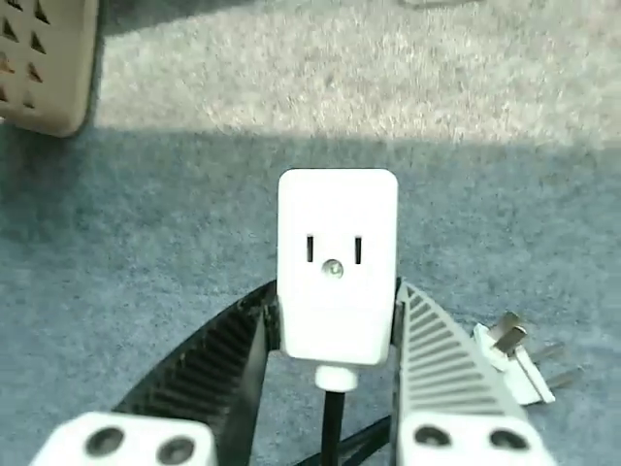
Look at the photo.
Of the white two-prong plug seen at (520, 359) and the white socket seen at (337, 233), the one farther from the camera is the white two-prong plug.
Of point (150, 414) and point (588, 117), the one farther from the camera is point (588, 117).
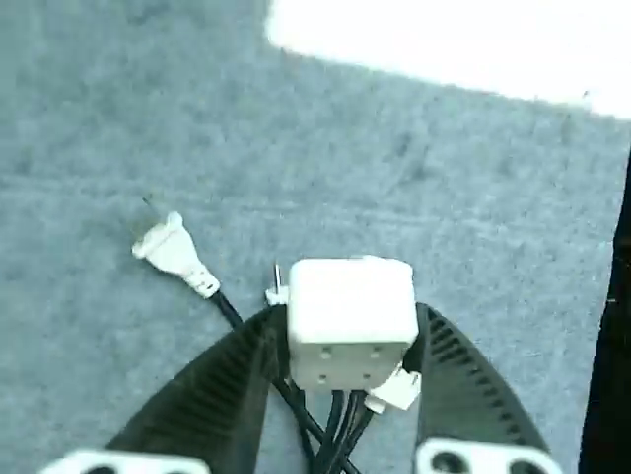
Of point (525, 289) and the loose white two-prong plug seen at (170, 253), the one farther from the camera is point (525, 289).
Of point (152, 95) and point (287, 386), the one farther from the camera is point (287, 386).
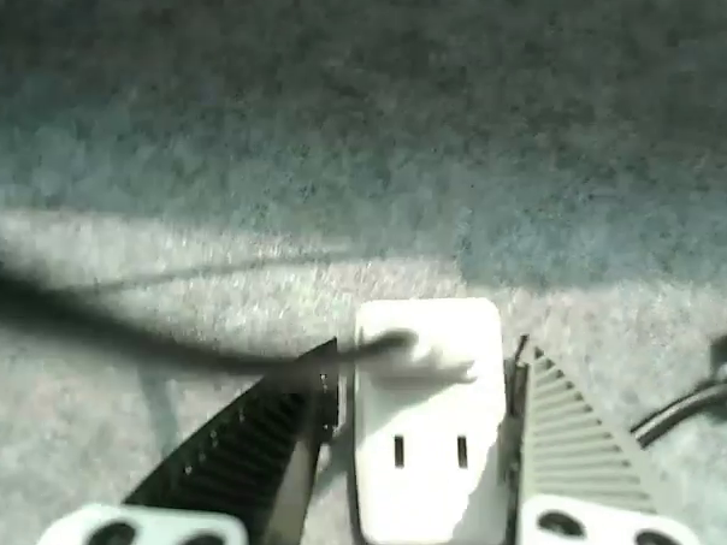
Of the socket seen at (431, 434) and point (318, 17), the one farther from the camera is point (318, 17).
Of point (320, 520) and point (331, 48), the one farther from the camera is point (331, 48).
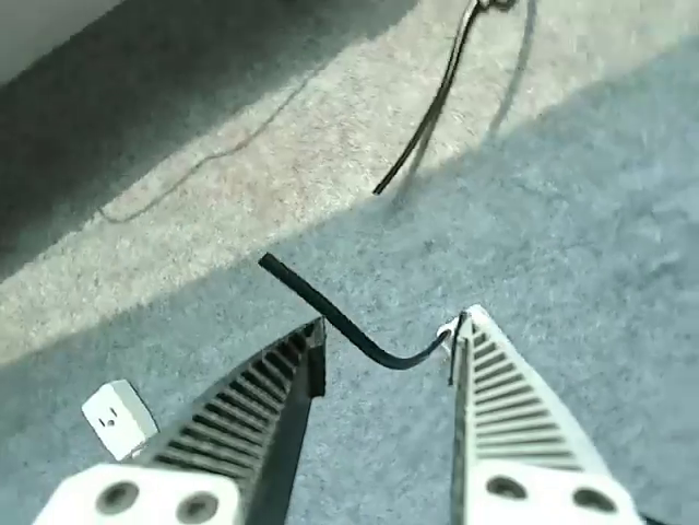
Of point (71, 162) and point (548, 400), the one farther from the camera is point (71, 162).
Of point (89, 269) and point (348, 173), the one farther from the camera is point (89, 269).
